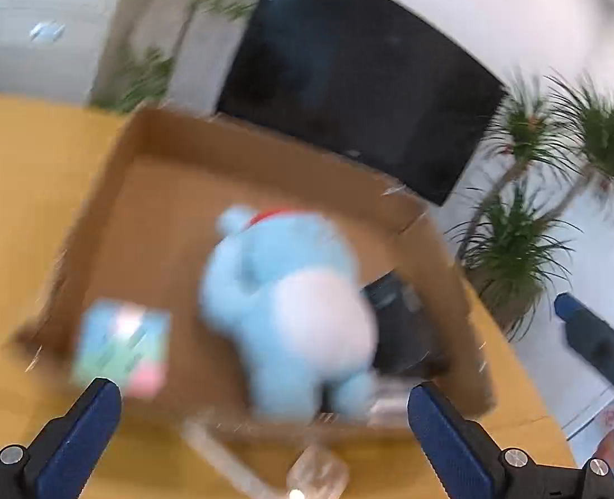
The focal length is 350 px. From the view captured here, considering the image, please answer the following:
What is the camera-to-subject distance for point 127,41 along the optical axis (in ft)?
3.26

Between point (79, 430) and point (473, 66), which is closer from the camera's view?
point (79, 430)

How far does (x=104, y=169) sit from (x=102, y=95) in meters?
1.02

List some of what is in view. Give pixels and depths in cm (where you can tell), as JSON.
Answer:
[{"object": "blue plush toy", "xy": [288, 307], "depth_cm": 25.5}, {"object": "clear phone case", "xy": [319, 484]}, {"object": "open cardboard box", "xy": [103, 216]}, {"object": "pastel box", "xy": [122, 345], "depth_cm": 18.8}, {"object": "black carton", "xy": [400, 328], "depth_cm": 32.8}]

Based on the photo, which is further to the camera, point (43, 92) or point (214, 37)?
point (214, 37)

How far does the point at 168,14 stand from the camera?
1072 mm

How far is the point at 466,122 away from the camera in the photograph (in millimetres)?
1379

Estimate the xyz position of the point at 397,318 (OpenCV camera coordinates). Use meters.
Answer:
(0.092, 0.067, 0.336)

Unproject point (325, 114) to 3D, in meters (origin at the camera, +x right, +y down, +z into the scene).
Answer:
(0.079, -0.510, 1.241)

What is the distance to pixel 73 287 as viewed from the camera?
0.21 metres

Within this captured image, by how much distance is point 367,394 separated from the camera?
27.1 centimetres

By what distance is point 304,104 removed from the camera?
1.20m

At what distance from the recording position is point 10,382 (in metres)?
0.18

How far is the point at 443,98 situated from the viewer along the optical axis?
1.29 meters

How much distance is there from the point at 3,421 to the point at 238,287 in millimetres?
221

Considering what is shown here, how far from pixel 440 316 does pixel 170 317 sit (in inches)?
13.50

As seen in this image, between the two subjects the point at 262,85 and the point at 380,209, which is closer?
the point at 380,209

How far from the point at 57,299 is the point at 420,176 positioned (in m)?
1.52
